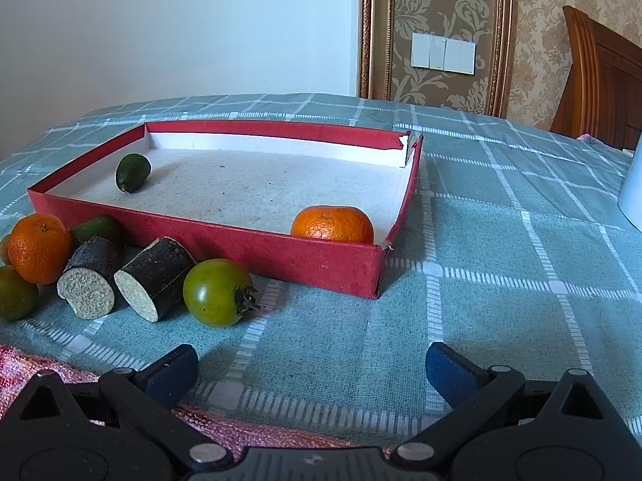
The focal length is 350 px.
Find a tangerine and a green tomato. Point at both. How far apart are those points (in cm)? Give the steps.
Tangerine: pixel (340, 223), depth ≈ 18.2 cm
Green tomato: pixel (217, 289), depth ≈ 15.8 cm
Difference in the image plane ≈ 6.6 cm
Depth difference = 18.2 - 15.8 = 2.4 cm
Straight-line distance = √(difference in the image plane² + depth difference²) = √(6.6² + 2.4²) = 7.0 cm
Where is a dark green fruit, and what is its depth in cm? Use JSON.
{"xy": [133, 170], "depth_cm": 27.9}
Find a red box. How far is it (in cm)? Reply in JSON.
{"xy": [369, 167], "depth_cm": 31.7}
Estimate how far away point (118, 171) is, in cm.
27.9
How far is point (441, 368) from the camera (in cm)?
12.2
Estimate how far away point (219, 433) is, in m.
0.109
